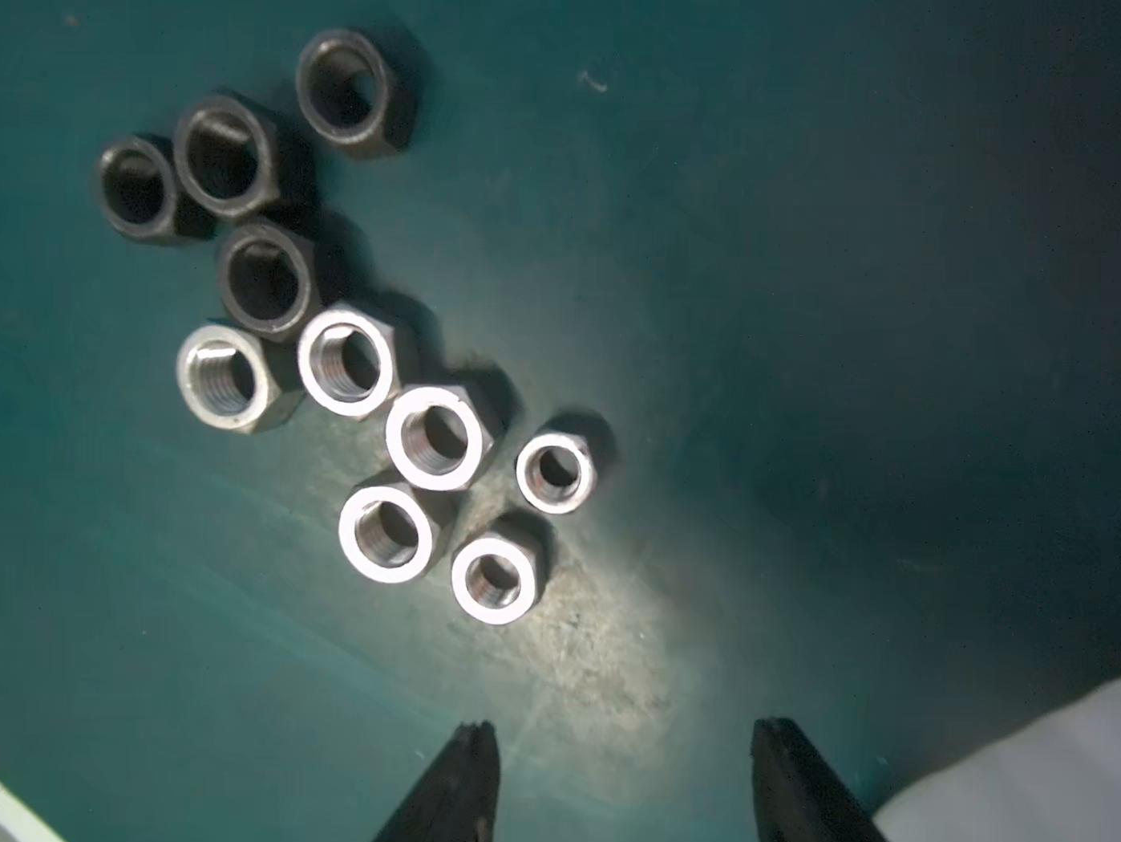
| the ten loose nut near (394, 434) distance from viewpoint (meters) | 0.13 |
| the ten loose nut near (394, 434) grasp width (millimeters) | 25 |
